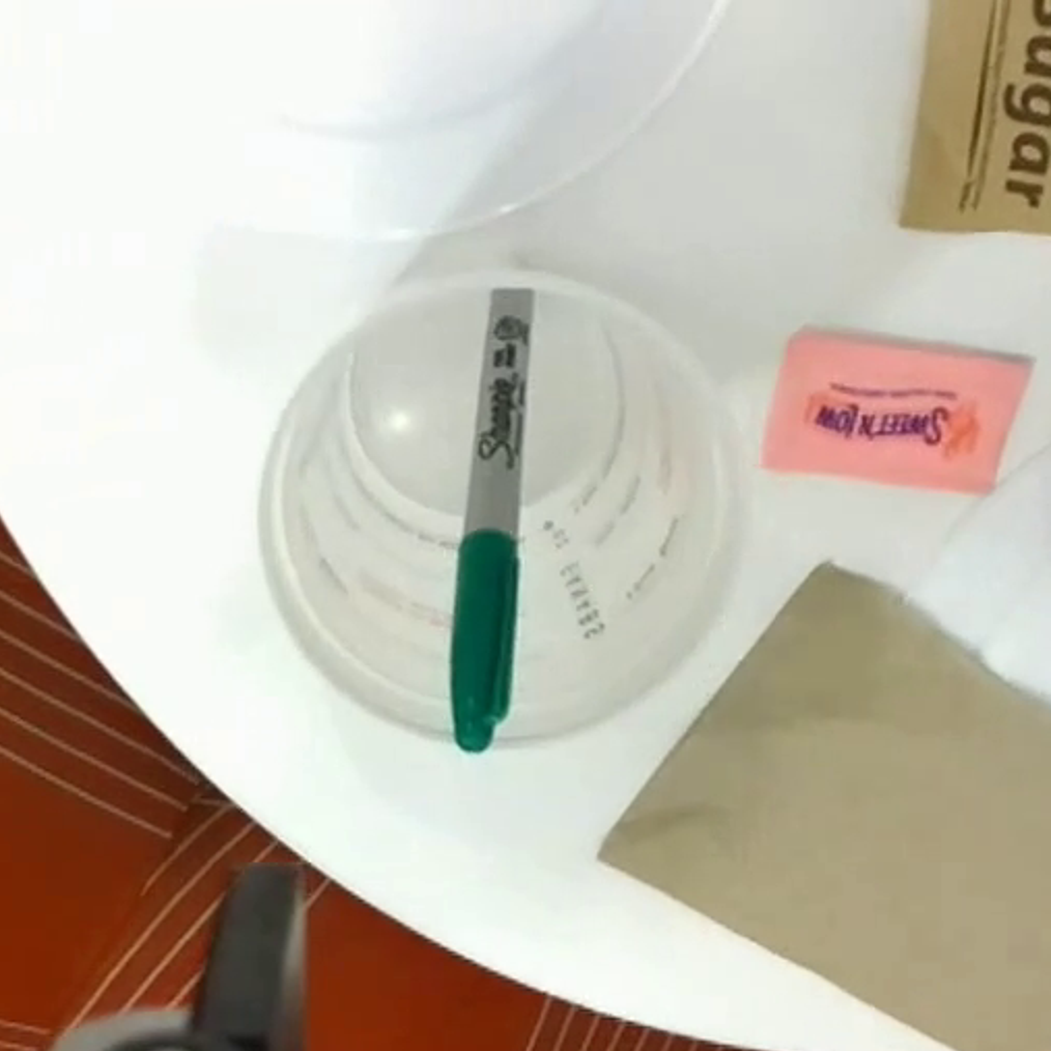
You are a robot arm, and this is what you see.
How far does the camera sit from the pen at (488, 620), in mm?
Approx. 299 mm
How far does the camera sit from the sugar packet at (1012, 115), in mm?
Approx. 357 mm
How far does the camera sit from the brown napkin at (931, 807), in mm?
Approx. 434 mm
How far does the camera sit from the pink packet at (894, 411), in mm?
Approx. 388 mm
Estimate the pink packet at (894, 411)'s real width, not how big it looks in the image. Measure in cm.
Approx. 3.6 cm
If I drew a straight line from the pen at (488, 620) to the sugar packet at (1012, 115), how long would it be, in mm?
Approx. 185 mm
